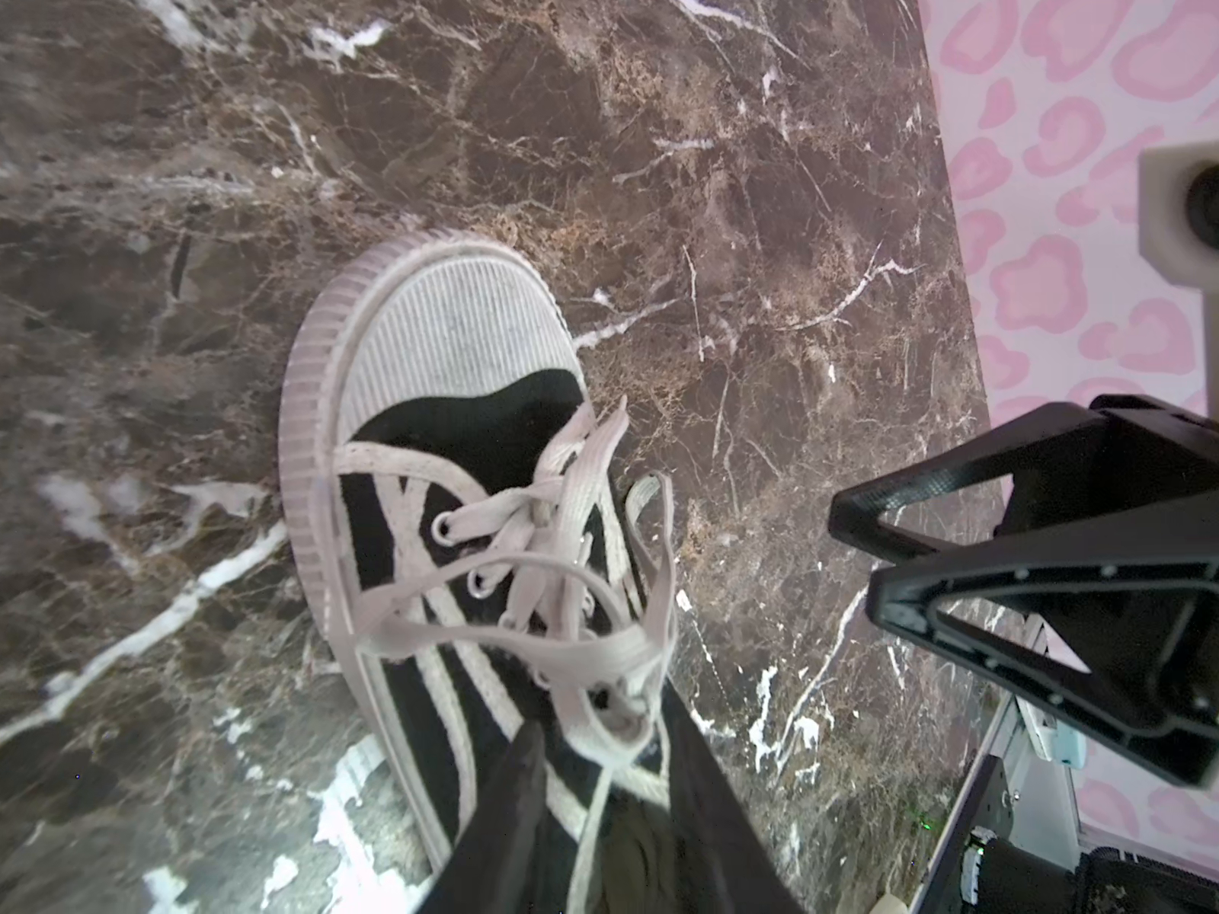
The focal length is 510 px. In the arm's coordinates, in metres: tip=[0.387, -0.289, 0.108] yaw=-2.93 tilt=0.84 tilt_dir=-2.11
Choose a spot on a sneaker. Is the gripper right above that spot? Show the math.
Sneaker: pixel (490, 595)
Spot straight below the gripper: (492, 691)
Offset right in the picture ~ 0.003 m
Offset up in the picture ~ 0.022 m
Picture right, in the arm's axes = (cos(yaw), sin(yaw)) = (cos(-2.93), sin(-2.93)) = (-0.978, -0.210)
Picture up, in the arm's axes = (-sin(yaw), cos(yaw)) = (0.210, -0.978)
Move = offset right * picture right + offset up * picture up = 0.003 * (-0.978, -0.210) + 0.022 * (0.210, -0.978) = (0.002, -0.022) m
Goal = tip + move = (0.387, -0.289) + (0.002, -0.022) = (0.389, -0.311) m
Length of the move = sqrt(0.002**2 + (-0.022)**2) = 0.022 m
Lined up (within 0.02 m)? 0.022 >= 0.02, so no
